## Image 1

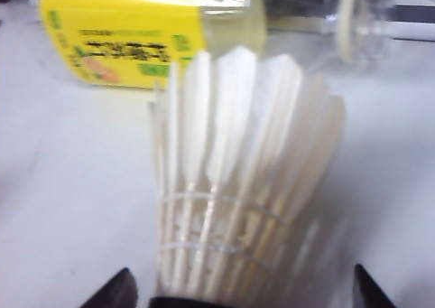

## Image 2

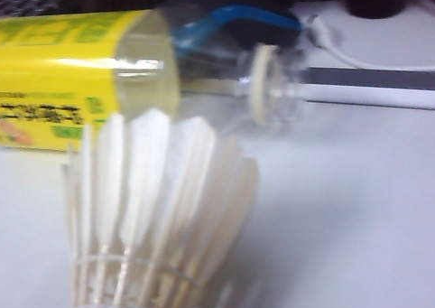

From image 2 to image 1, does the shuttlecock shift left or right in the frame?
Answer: right
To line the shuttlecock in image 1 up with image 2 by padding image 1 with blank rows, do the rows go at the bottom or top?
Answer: top
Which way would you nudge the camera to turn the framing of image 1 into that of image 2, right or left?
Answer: right
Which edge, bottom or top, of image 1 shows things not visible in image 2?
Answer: bottom
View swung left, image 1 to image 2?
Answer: no
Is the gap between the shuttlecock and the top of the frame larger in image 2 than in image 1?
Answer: yes
